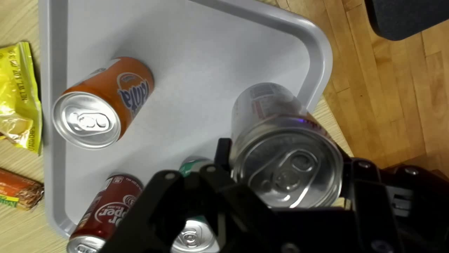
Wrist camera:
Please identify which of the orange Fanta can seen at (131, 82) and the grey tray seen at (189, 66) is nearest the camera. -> orange Fanta can
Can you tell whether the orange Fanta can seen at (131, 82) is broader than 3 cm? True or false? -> true
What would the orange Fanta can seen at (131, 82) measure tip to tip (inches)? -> 4
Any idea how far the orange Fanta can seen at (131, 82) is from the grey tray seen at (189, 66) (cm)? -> 7
